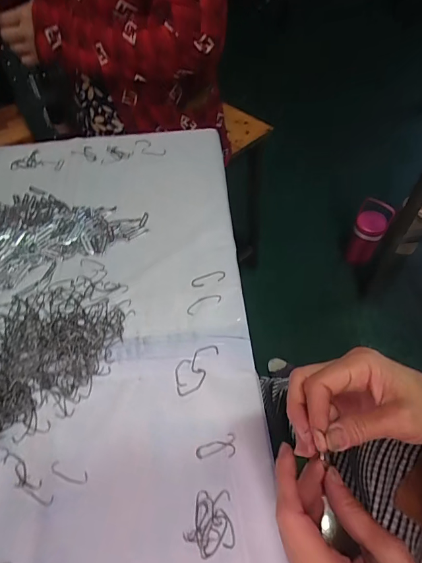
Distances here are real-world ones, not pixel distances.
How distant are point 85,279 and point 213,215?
0.223 m

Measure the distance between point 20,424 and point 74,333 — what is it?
11.7 centimetres

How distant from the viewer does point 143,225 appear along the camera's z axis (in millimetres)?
590

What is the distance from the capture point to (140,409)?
42.4 cm

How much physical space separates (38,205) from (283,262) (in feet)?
3.869

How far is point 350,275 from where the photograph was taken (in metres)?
1.537

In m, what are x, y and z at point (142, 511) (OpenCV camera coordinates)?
(-0.068, 0.227, 0.365)

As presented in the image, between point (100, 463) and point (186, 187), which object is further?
point (186, 187)

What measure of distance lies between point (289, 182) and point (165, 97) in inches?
28.60

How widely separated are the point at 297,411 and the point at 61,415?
0.286 metres

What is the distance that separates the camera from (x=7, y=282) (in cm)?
53.3

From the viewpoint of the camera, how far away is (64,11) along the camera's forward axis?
567 millimetres

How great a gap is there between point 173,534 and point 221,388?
0.149 meters

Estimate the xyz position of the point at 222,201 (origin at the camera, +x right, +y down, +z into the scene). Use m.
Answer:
(0.019, -0.133, 0.618)

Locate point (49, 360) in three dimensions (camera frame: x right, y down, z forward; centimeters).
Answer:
(-19.9, 9.8, 45.9)

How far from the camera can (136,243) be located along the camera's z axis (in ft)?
1.859

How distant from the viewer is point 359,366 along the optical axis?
263 millimetres

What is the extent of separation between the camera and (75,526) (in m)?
0.359

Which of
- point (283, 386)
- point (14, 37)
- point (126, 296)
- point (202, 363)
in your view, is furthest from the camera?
point (283, 386)

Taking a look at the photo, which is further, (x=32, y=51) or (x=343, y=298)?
(x=343, y=298)

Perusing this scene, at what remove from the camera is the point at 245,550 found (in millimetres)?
347

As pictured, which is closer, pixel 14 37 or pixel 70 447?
pixel 70 447

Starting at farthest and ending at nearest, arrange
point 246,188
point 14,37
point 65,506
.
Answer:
point 246,188
point 14,37
point 65,506
